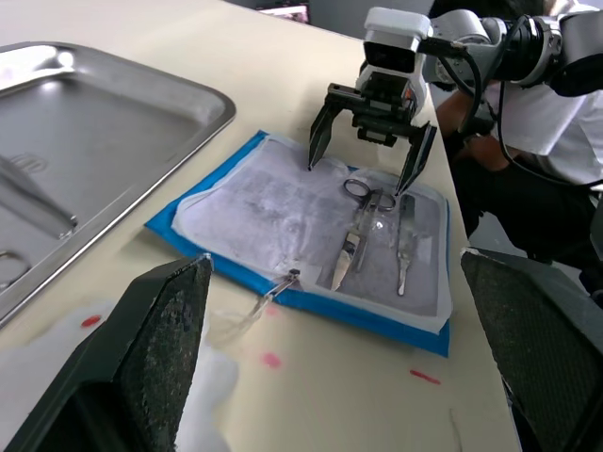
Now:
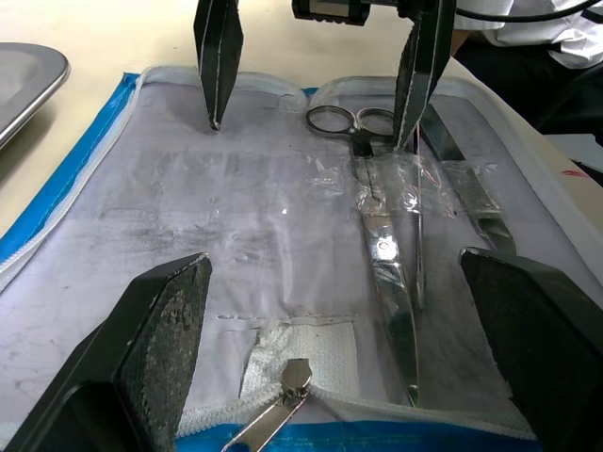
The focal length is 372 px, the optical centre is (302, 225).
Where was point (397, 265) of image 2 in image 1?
[352, 254]
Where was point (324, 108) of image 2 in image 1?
[356, 182]
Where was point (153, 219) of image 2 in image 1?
[257, 200]
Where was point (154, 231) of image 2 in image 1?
[257, 204]
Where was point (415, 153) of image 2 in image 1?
[388, 216]
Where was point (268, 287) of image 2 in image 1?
[294, 244]
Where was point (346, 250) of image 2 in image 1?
[333, 244]
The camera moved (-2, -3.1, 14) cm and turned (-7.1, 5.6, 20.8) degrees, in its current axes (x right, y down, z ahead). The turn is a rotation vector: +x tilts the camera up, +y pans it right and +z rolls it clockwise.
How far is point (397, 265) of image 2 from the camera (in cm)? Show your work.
In image 1: (352, 254)
Lens distortion: small
Corrected for the turn = (352, 254) rotated by (7.1, -5.6, -20.8) degrees = (315, 196)
Shift in x = 315 - 397 = -82 px
Pixels from centre = 315 - 302 = 13 px
Depth = (focal length * move right - pixels from centre * move ahead) / shift = (372 * (-2) - 13 * 14) / (-82) = (-744 - 182) / (-82) = -926 / (-82) = 11.3 cm
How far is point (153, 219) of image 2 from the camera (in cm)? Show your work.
In image 1: (257, 200)
Lens distortion: small
Corrected for the turn = (257, 200) rotated by (7.1, -5.6, -20.8) degrees = (205, 178)
Shift in x = 205 - 153 = 52 px
Pixels from centre = 205 - 302 = -97 px
Depth = (focal length * move right - pixels from centre * move ahead) / shift = (372 * (-2) - (-97) * 14) / 52 = (-744 - (-1358)) / 52 = 614 / 52 = 11.8 cm
